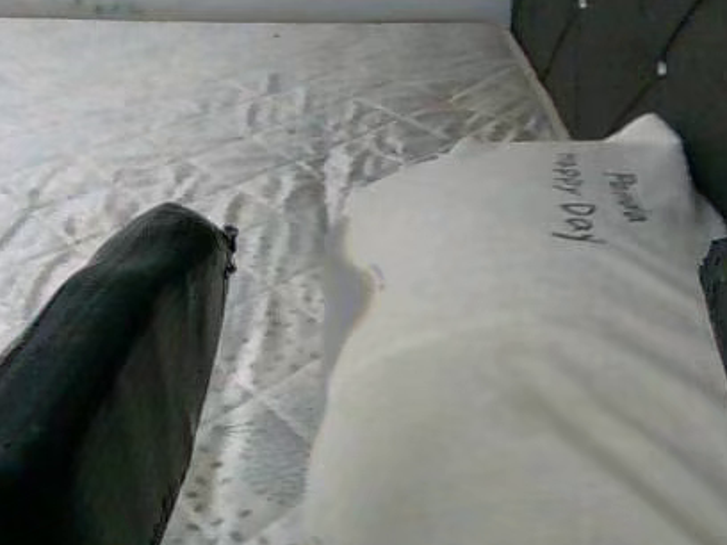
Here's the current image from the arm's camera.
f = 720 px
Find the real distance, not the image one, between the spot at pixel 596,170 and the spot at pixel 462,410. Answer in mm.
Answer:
about 270 mm
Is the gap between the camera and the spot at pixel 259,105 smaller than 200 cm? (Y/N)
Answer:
Y
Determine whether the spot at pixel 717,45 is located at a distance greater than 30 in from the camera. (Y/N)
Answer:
N
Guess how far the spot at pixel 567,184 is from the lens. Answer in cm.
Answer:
about 52.8 cm
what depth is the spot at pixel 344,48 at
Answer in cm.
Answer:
about 120.8 cm
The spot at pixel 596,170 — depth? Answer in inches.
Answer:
about 21.8 in
